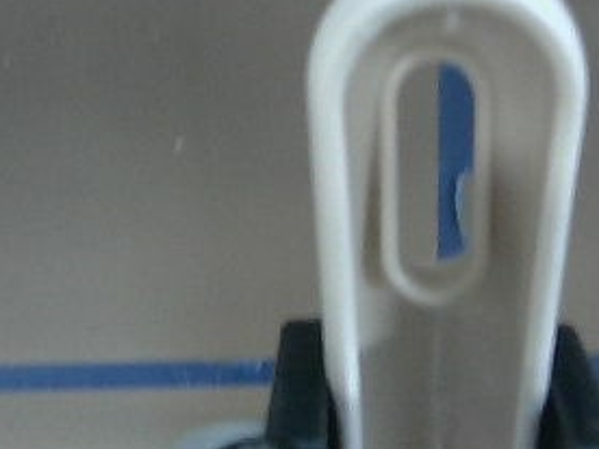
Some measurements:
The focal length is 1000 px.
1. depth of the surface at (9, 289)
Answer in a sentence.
The camera is separated from the surface at (9, 289) by 30.7 cm.
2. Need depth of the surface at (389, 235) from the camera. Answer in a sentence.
Measured from the camera, the surface at (389, 235) is 13.8 cm away.
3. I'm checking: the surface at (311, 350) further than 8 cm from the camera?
yes
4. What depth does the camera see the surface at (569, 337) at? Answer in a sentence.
The surface at (569, 337) appears at a camera distance of 14.4 cm.
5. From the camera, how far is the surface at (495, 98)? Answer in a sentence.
From the lens, the surface at (495, 98) is about 13.0 cm away.
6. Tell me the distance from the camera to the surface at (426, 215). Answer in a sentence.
The surface at (426, 215) sits 29.5 cm from the camera.
